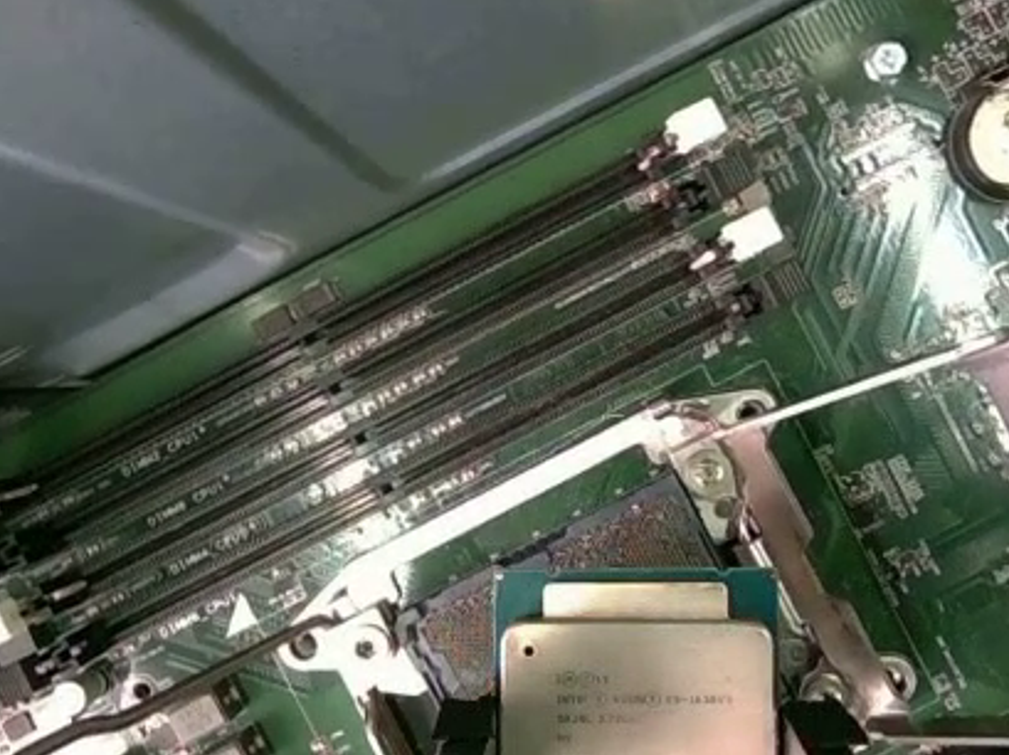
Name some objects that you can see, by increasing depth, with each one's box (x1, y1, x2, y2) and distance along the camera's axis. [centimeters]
- metal screw: [688, 452, 728, 493], 17.5 cm
- cylindrical capacitor: [49, 669, 109, 720], 17.8 cm
- metal screw: [863, 39, 910, 81], 18.2 cm
- black RAM slot: [101, 301, 743, 646], 18.4 cm

